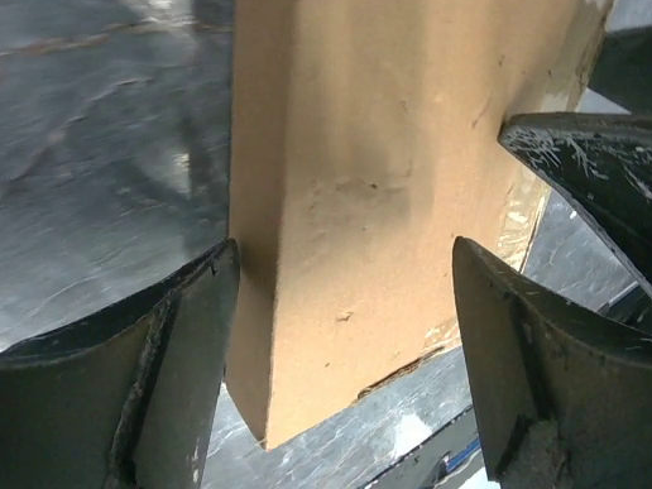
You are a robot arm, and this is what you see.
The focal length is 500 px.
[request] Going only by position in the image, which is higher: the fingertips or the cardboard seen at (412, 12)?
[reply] The cardboard seen at (412, 12) is higher in the image.
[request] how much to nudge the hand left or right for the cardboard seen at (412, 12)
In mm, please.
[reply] Probably 17 mm right.
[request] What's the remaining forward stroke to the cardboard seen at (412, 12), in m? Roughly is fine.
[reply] About 0.03 m.
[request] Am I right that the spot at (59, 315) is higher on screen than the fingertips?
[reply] No.
